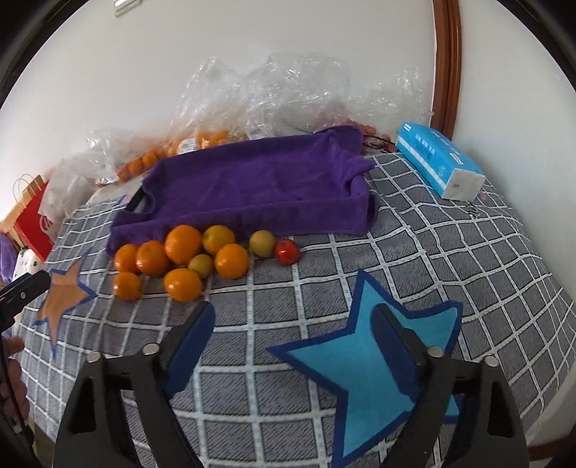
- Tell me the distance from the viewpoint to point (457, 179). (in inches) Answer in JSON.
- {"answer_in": 9.1}
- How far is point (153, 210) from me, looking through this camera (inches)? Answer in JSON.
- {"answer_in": 11.1}
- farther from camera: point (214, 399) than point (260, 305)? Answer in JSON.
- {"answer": false}
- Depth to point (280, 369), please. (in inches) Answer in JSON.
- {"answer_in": 5.5}
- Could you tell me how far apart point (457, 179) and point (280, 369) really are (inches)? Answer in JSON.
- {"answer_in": 12.1}
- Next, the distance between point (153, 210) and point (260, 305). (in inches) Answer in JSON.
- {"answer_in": 9.0}
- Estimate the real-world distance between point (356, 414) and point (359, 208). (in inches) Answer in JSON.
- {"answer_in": 7.4}
